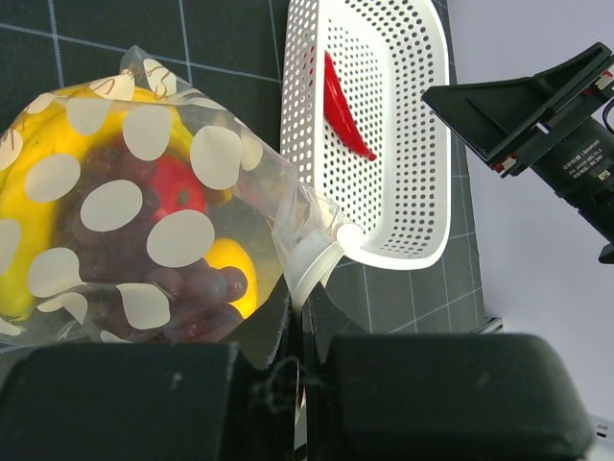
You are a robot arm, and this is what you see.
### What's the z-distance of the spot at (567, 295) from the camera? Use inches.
26.6

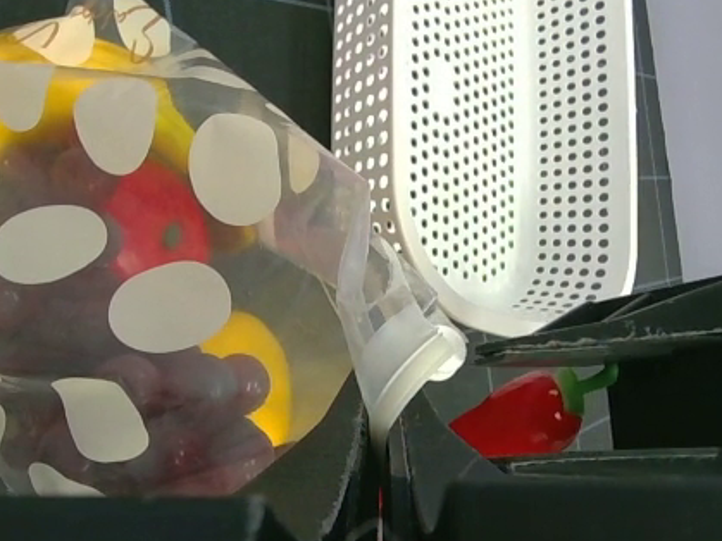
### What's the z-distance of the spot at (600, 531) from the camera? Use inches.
1.3

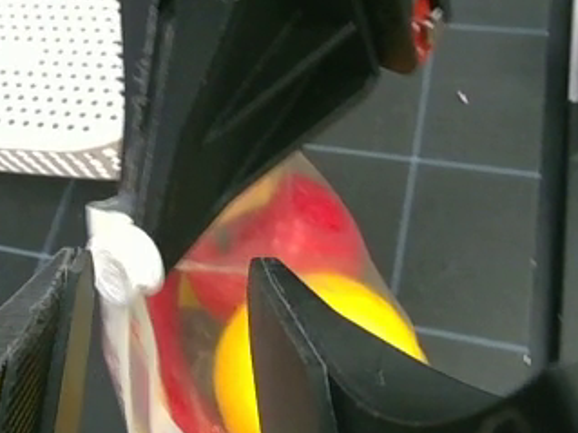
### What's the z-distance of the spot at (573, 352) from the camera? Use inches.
15.2

